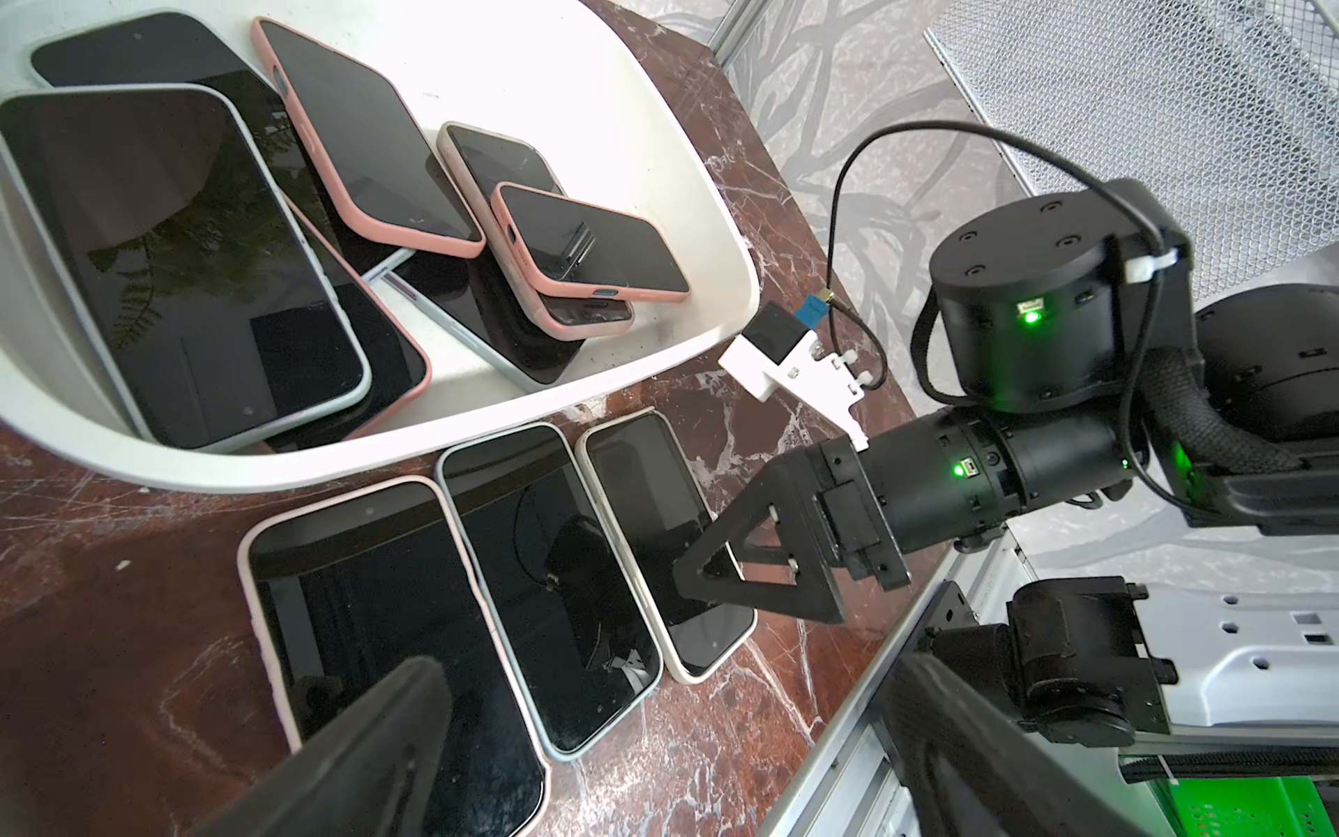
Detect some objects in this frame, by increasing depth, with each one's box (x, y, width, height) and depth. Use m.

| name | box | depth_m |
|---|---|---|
| smartphone | [0, 84, 371, 368] | 0.183 |
| smartphone | [238, 476, 312, 361] | 0.188 |
| smartphone | [266, 203, 165, 249] | 0.221 |
| smartphone | [29, 11, 303, 228] | 0.222 |
| smartphone | [437, 423, 225, 337] | 0.236 |
| smartphone | [252, 17, 233, 241] | 0.243 |
| smartphone | [384, 251, 198, 141] | 0.274 |
| smartphone | [491, 183, 199, 120] | 0.289 |
| smartphone | [438, 123, 195, 217] | 0.291 |
| smartphone | [577, 409, 180, 275] | 0.302 |
| white plastic bin | [0, 0, 759, 493] | 0.376 |

